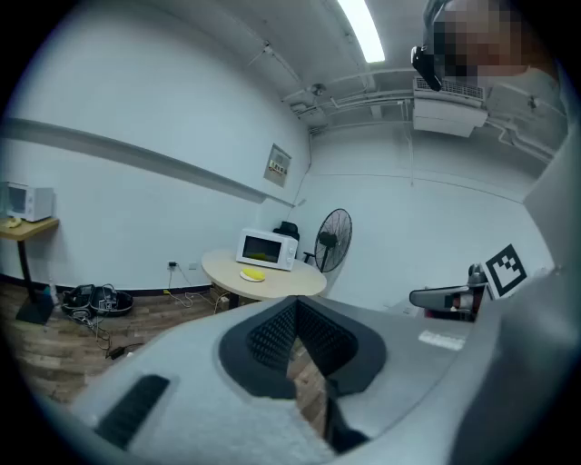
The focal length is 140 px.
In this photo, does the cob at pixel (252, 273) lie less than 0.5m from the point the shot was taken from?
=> No.
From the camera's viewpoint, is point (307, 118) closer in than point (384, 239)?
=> No.
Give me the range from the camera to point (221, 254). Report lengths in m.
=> 1.04m.
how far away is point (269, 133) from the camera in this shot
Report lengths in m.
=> 1.70m.
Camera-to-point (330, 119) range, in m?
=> 2.09m.
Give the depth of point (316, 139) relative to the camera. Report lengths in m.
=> 2.45m.
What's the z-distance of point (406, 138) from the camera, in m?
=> 1.52m.
